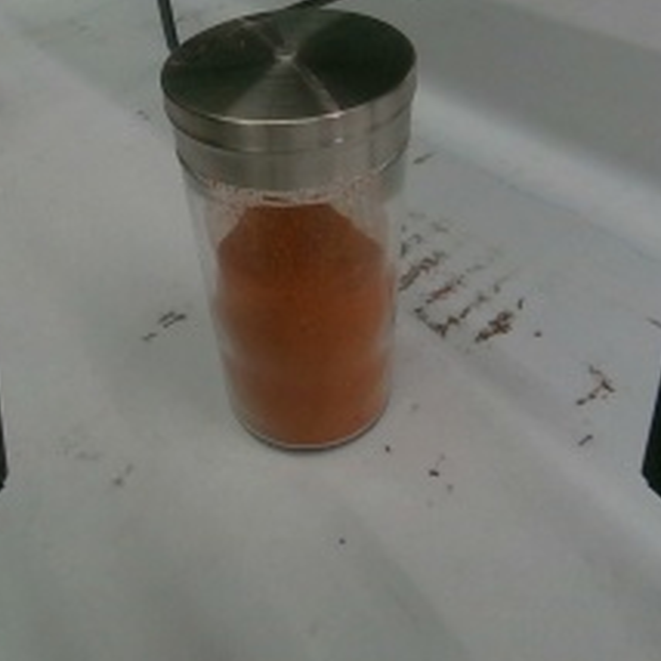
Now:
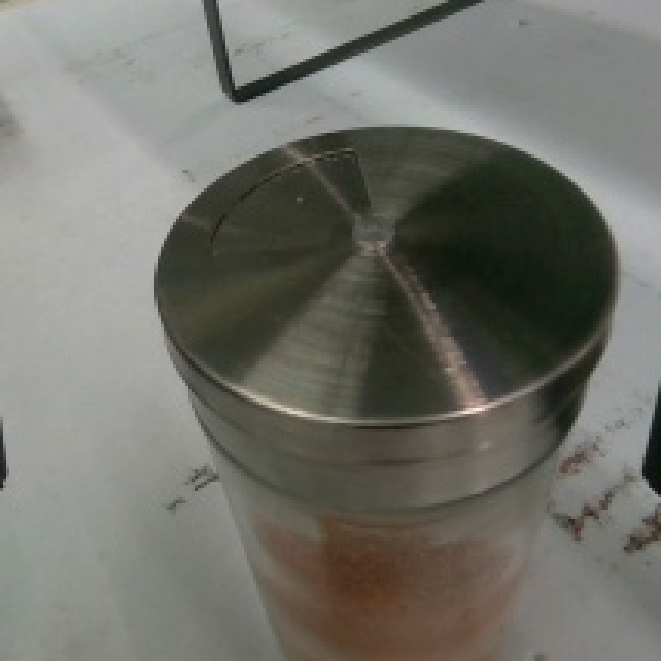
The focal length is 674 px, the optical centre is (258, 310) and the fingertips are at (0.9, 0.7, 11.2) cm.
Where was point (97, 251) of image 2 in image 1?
[70, 172]
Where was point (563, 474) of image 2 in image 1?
[434, 299]
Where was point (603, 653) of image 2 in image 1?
[457, 399]
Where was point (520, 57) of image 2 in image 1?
[417, 23]
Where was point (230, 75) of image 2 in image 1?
[175, 35]
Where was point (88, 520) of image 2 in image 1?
[81, 351]
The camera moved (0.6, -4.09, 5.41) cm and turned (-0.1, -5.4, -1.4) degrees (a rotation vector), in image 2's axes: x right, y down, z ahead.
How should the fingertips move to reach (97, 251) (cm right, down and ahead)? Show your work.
Same point in image 1: (70, 172)
Lens distortion: small
Without the rotation = (70, 172) rotated by (0.1, 5.4, 1.4) degrees = (140, 170)
Disparity in y = 170 - 251 = -81 px
Pixels from centre = 170 - 310 = -140 px
Depth = (focal length * move down - pixels from centre * move ahead) / disparity = (674 * (-4.09) - (-140) * 5.41) / (-81) = (-2756.66 - (-757.4)) / (-81) = -1999.26 / (-81) = 24.7 cm
Right of the camera = (x - centre x) * depth / focal length = (97 - 258) * 24.7 / 674 = -5.9 cm
Down from the camera = (y - centre y) * depth / focal length = (251 - 310) * 24.7 / 674 = -2.2 cm
From the fingertips = (right, down, depth) - fingertips = (-5.9, -2.2, 24.7) - (0.9, 0.7, 11.2) = (-6.8, -2.9, 13.5) cm
Is that point where the fingertips would close? no
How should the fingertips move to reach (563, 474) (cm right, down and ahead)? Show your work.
Same point in image 1: (434, 299)
Lens distortion: small
Without the rotation = (434, 299) rotated by (0.1, 5.4, 1.4) degrees = (504, 303)
Disparity in y = 303 - 474 = -171 px
Pixels from centre = 303 - 310 = -7 px
Depth = (focal length * move down - pixels from centre * move ahead) / disparity = (674 * (-4.09) - (-7) * 5.41) / (-171) = (-2756.66 - (-37.87)) / (-171) = -2718.79 / (-171) = 15.9 cm
Right of the camera = (x - centre x) * depth / focal length = (563 - 258) * 15.9 / 674 = 7.2 cm
Down from the camera = (y - centre y) * depth / focal length = (474 - 310) * 15.9 / 674 = 3.9 cm
From the fingertips = (right, down, depth) - fingertips = (7.2, 3.9, 15.9) - (0.9, 0.7, 11.2) = (6.3, 3.2, 4.7) cm
Is that point where the fingertips would close? no
